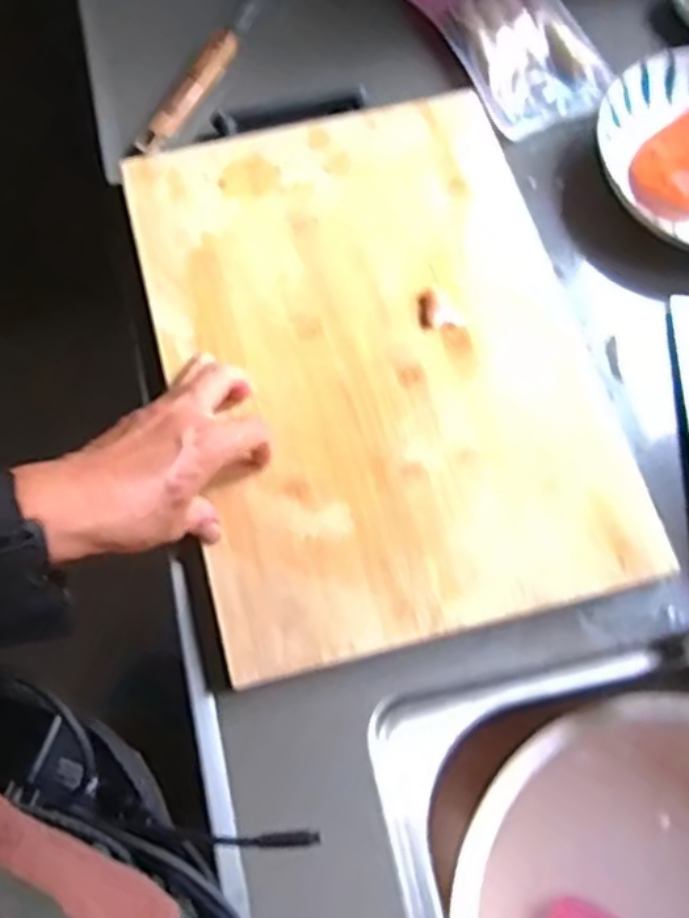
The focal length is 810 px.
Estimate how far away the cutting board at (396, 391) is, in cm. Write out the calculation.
Edges: (328, 119), (457, 633)
Physical span ≈ 35.7 cm
Span in the image = √((457 - 328)² + (633 - 119)²) = 530 px
Distance = focal length · physical span / span in the image = 810 · 35.7 / 530 = 54.6 cm
